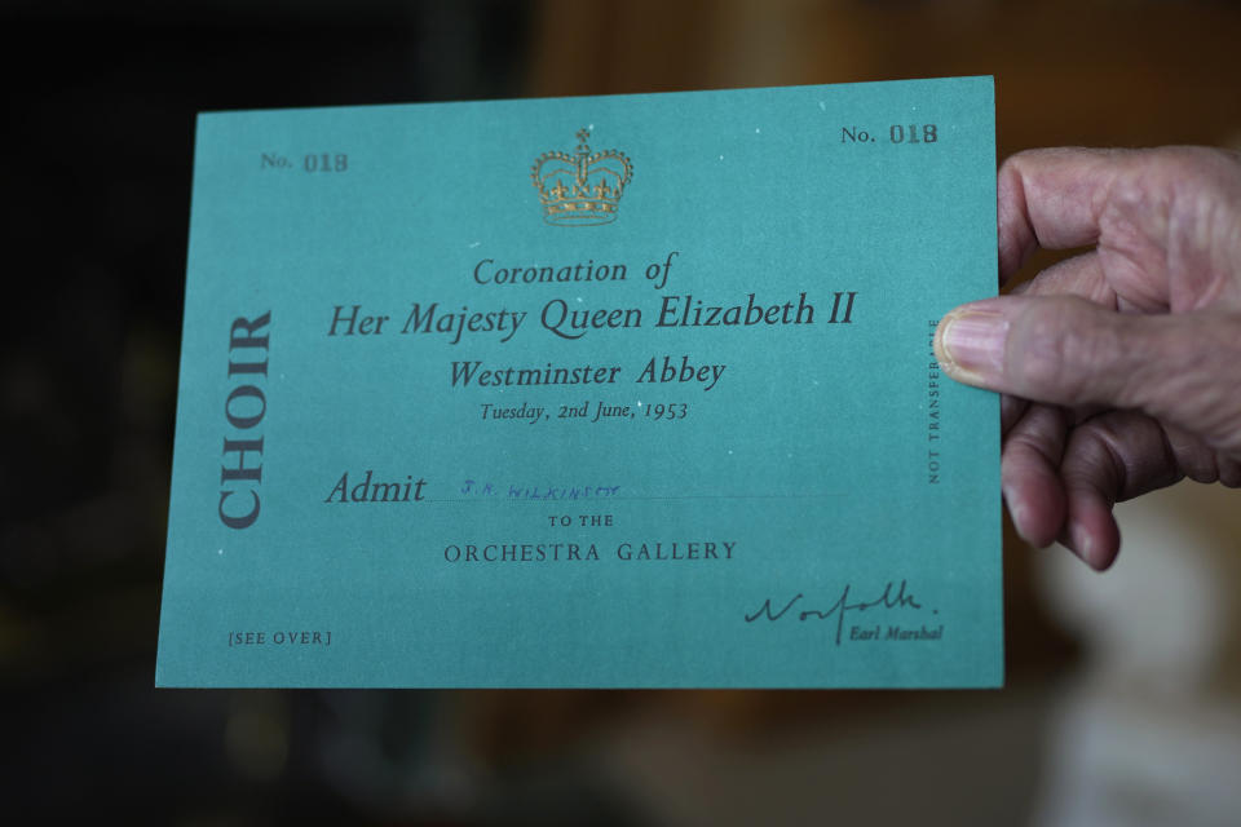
the depth at point (891,209) in centimeters?
Estimated at 27.0 cm.

What depth does the camera see the teal green card at (590,394) at in centimeters?
That's 27.2 cm.

Need depth of point (471,565) from the camera. Answer in centimeters.
Approximately 27.1 cm.

Estimate the camera's range to point (1087,260). Answer in centimeters.
Depth: 28.8 cm.

What depth does the camera see point (874,390) at in centimeters?
Roughly 26.7 cm.

For the log: distance between point (891,209) and the teal green card at (590,394) in centimeters?
Close to 6.9 cm.

